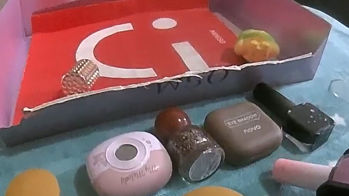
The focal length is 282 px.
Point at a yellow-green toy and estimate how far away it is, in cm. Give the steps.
Pixel: (256, 43)
Edges: (234, 46), (278, 46)
Apparent span = 278 - 234 = 44 px
Actual span ≈ 4.5 cm
Depth = focal length * actual span / apparent span = 282 * 4.5 / 44 = 28.8 cm
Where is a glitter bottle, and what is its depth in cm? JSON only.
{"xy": [193, 148], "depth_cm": 16.9}
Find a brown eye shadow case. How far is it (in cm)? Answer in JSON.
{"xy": [243, 137], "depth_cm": 19.1}
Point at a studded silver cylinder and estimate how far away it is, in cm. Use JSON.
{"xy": [80, 75], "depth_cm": 20.0}
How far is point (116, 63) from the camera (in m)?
0.270
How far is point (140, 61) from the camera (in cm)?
27.6
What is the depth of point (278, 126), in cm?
20.8
